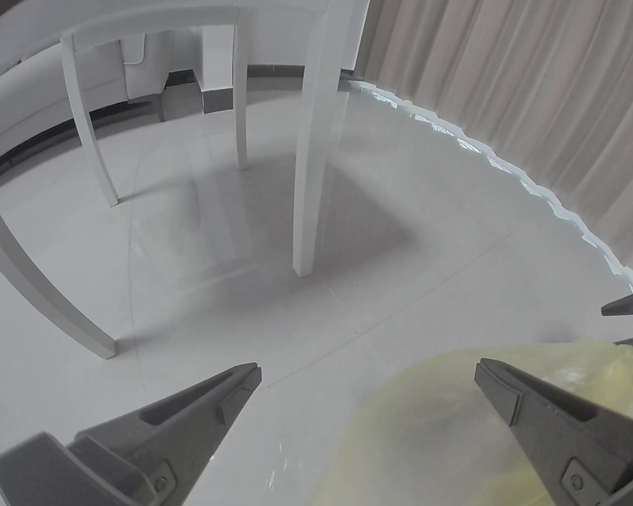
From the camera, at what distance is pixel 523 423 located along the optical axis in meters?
0.046

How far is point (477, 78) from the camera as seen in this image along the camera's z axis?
89.4cm

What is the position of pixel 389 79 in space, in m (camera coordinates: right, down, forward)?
(0.466, -1.226, 1.368)

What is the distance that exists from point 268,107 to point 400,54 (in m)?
1.032

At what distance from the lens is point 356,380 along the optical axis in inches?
11.52

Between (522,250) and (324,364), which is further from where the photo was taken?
(522,250)

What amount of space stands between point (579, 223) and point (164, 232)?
150.7cm

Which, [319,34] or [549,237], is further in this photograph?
[549,237]

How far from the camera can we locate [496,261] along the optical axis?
0.462 m

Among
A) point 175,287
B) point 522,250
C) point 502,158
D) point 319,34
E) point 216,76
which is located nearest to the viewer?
point 319,34

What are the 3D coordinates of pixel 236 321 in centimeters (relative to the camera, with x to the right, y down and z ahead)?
(-11.9, 9.8, 33.8)

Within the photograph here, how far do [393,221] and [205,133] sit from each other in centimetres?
69.5

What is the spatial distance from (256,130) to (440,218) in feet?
2.209

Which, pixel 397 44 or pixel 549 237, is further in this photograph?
pixel 397 44

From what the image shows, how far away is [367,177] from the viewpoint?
0.633 meters

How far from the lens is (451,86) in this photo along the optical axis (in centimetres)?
101.0

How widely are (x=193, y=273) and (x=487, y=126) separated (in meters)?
1.416

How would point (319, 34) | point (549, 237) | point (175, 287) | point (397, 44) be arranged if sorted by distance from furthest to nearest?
point (397, 44) > point (549, 237) > point (175, 287) > point (319, 34)

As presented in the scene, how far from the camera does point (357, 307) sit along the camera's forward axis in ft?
1.204

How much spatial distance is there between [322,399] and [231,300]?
0.642 feet

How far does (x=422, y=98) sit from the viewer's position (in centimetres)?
119.7

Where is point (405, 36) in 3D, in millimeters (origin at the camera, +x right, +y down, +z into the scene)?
(508, -1422, 1109)

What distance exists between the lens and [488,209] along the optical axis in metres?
0.615
